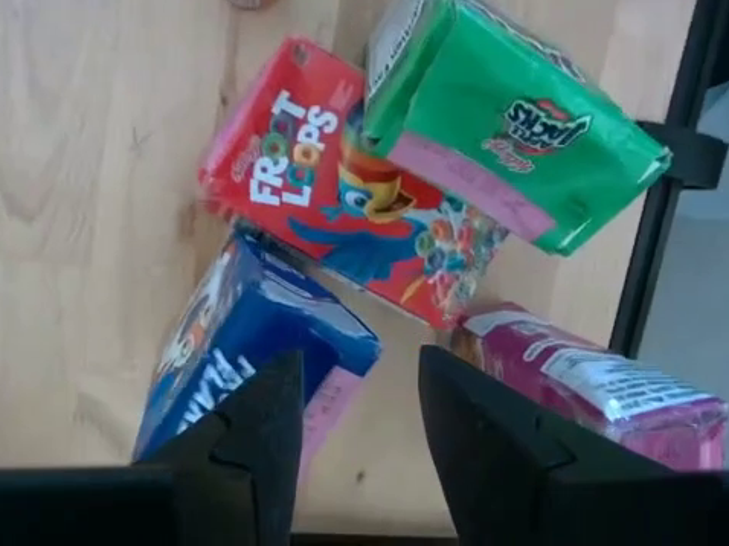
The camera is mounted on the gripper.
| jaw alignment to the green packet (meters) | 0.035 to the right / 0.051 up |
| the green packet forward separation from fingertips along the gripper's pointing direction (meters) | 0.035 |
